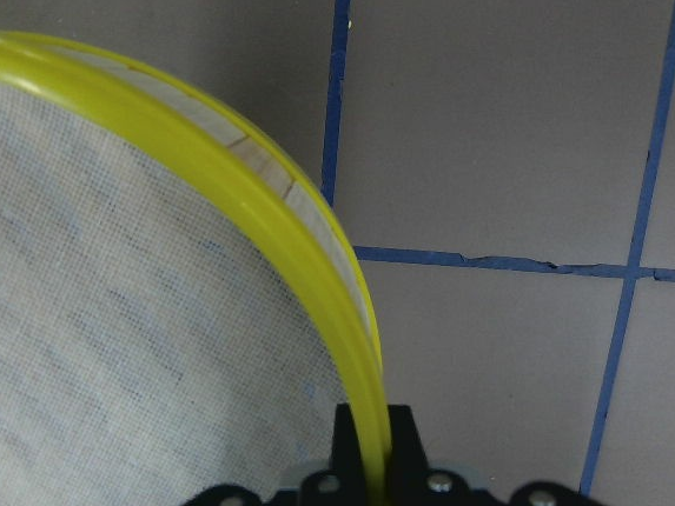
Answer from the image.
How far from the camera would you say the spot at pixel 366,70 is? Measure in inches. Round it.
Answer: ~14in
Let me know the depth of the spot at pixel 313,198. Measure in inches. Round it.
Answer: ~6in
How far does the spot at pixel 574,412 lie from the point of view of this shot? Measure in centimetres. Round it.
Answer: ~44cm
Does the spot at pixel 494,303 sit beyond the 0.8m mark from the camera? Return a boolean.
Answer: false
